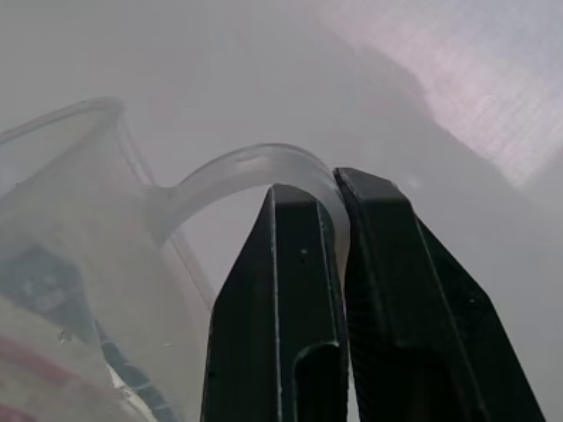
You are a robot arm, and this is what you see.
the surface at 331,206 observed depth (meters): 0.084
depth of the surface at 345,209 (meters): 0.083
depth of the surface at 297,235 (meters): 0.076
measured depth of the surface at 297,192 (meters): 0.087
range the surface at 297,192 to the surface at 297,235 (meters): 0.012
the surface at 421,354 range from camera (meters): 0.064
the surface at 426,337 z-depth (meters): 0.065
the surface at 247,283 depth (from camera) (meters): 0.072
